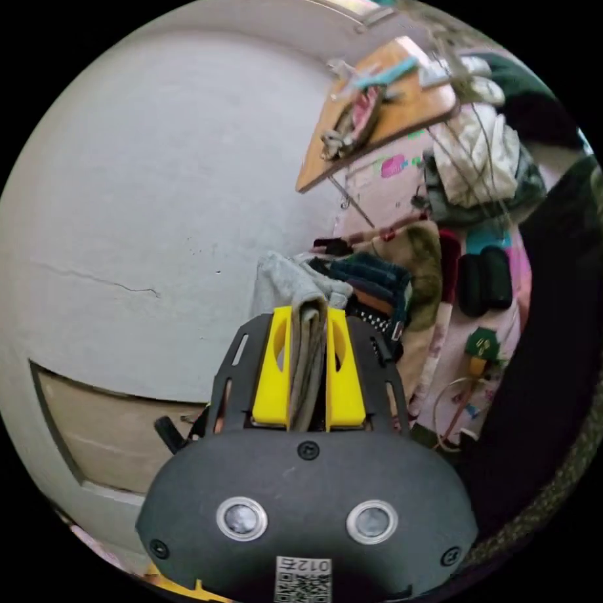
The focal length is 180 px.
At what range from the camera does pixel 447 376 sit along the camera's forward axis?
39.7 cm

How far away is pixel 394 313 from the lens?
322 millimetres

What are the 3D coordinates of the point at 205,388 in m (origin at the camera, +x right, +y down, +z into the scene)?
(-0.440, 0.393, 0.718)

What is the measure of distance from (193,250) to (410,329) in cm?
76.3

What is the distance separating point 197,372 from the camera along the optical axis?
69.3cm

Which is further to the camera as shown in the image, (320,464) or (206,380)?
(206,380)

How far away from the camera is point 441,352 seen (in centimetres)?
42.9

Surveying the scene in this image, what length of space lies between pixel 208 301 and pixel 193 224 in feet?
1.033

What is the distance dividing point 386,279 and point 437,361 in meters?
0.314

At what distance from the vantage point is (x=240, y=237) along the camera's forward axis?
726 mm

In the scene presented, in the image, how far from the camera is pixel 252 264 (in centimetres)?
77.2

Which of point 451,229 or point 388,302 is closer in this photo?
point 388,302

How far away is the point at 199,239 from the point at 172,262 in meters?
0.135

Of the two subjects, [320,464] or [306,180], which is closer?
[320,464]

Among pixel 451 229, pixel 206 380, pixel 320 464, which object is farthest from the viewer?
pixel 206 380

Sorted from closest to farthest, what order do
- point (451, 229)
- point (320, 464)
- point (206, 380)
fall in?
point (320, 464), point (451, 229), point (206, 380)

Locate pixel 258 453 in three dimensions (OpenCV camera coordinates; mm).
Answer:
(-13, 44, 42)

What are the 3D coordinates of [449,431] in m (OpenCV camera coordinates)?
(0.419, 0.362, 0.332)

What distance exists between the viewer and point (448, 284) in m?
0.414

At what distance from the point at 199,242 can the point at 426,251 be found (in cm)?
75.1

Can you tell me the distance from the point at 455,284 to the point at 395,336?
0.288 m

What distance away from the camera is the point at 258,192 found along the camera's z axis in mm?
734

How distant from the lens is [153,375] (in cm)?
58.9
